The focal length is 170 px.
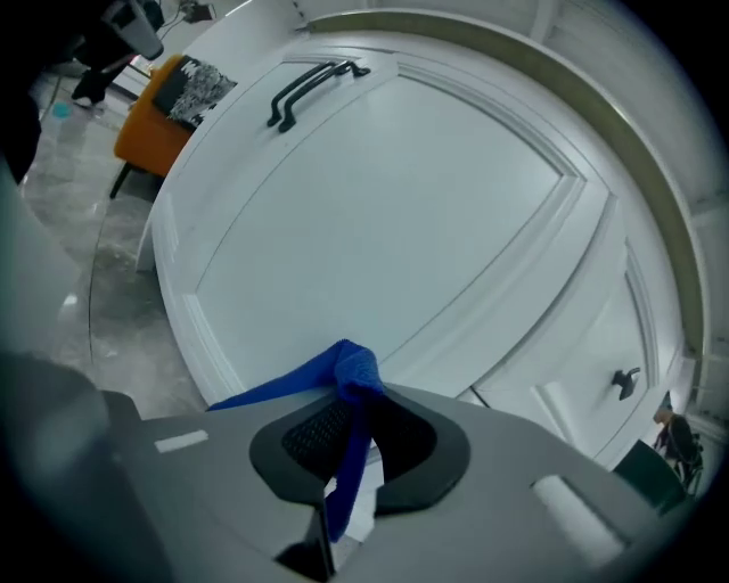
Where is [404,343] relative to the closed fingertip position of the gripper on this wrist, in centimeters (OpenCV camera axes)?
(3.2, -2.3, -0.4)

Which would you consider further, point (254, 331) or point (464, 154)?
point (254, 331)

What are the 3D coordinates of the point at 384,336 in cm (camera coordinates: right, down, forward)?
(1.3, 2.6, 10.6)

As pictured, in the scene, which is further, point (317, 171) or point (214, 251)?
point (214, 251)

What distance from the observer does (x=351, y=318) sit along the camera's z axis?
11.1 centimetres

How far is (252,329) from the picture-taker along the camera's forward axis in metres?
0.134

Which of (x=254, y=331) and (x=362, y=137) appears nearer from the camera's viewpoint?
(x=362, y=137)

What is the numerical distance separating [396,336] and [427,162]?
120mm

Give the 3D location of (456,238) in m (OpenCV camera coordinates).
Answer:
(0.056, -0.034, 0.095)

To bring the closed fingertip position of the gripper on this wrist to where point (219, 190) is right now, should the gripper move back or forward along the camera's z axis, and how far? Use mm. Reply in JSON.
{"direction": "forward", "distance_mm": 44}

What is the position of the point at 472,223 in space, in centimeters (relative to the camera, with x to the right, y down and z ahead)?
(6.7, -4.4, 9.2)

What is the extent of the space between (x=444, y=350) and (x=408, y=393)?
3.5cm

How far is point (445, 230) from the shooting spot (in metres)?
0.096

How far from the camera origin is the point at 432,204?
0.321 feet

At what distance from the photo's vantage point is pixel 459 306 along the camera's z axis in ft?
0.311

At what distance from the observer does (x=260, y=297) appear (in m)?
0.130

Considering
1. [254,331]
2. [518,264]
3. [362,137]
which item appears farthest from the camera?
[254,331]

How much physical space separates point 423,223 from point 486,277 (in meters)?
0.051

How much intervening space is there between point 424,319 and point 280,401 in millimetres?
90

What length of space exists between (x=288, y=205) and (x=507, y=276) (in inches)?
6.48

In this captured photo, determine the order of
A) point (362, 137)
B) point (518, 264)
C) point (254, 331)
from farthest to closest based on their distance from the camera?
1. point (254, 331)
2. point (362, 137)
3. point (518, 264)

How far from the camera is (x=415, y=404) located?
71mm

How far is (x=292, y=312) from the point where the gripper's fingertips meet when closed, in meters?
0.063

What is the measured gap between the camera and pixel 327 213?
115 mm

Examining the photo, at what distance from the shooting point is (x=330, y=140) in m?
0.115

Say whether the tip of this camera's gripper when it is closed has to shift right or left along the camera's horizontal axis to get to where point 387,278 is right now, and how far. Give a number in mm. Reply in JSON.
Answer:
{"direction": "right", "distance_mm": 21}

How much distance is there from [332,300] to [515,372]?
0.438 feet
